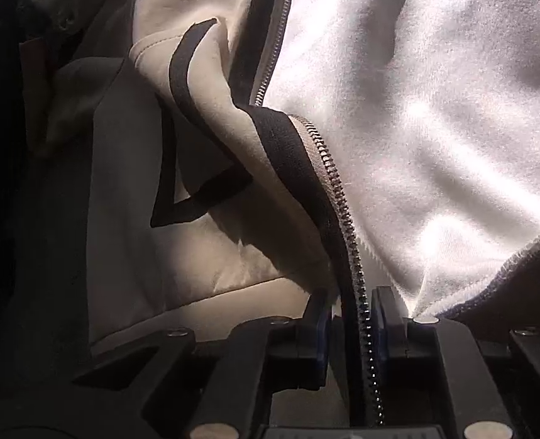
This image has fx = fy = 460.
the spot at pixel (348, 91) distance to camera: 21 centimeters
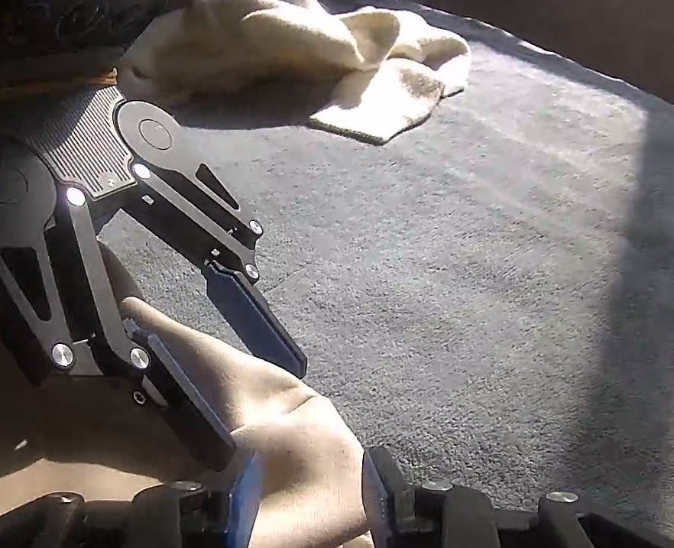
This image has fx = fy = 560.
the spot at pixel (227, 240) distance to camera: 24 centimeters
